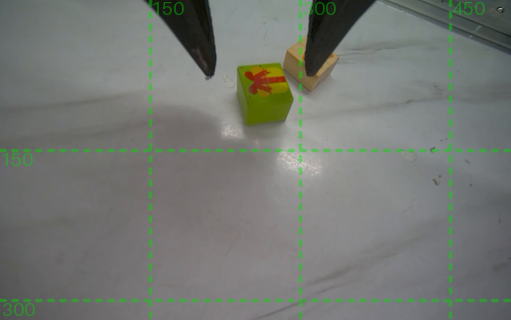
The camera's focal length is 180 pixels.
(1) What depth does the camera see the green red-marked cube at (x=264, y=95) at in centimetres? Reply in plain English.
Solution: The distance between the lens and the green red-marked cube at (x=264, y=95) is 10.4 cm.
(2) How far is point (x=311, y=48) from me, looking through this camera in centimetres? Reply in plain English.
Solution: Point (x=311, y=48) has a depth from the camera of 8.3 cm.
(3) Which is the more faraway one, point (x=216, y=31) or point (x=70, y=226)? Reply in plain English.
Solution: Of point (x=216, y=31) and point (x=70, y=226), the more remote from the camera is point (x=216, y=31).
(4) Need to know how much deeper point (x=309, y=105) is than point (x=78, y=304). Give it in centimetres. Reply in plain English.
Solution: The distance from the camera to point (x=309, y=105) minus the distance to point (x=78, y=304) comes out to 5.7 cm.
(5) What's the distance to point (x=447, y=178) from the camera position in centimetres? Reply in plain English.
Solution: The range from the camera to point (x=447, y=178) is 12.8 cm.
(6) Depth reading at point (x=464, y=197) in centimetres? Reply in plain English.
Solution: The estimated depth of point (x=464, y=197) from the camera is 12.4 cm.
